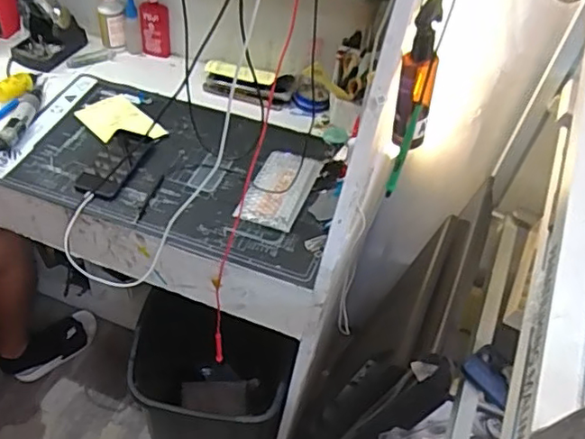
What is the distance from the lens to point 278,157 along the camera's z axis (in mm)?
995

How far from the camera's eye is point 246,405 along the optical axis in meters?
1.453

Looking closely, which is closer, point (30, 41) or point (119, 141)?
point (119, 141)

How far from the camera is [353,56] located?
0.991m

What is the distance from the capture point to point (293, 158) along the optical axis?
0.998 meters

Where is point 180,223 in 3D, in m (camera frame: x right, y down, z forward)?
(-0.170, 0.008, 0.854)

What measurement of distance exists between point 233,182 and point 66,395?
87.4 cm

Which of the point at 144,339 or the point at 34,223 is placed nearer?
the point at 34,223

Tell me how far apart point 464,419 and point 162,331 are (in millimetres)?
837

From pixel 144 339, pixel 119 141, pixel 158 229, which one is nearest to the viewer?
pixel 158 229

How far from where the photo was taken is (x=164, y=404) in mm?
1434

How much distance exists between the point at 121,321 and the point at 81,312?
0.124 meters

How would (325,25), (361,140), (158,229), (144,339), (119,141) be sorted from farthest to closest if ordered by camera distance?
(144,339), (325,25), (119,141), (158,229), (361,140)

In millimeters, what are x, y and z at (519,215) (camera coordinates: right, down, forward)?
(410, 4, 1163)

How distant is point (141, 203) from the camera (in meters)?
0.896

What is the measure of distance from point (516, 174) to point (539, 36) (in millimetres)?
248

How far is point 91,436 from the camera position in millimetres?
1379

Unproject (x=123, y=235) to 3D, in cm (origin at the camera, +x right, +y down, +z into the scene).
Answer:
(-26.5, 2.6, 87.4)

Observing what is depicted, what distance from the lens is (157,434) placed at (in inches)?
55.10

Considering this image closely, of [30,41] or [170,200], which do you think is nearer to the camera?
[170,200]

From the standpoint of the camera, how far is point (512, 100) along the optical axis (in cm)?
107.4

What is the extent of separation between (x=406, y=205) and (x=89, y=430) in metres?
0.960

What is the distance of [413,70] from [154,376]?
1078mm
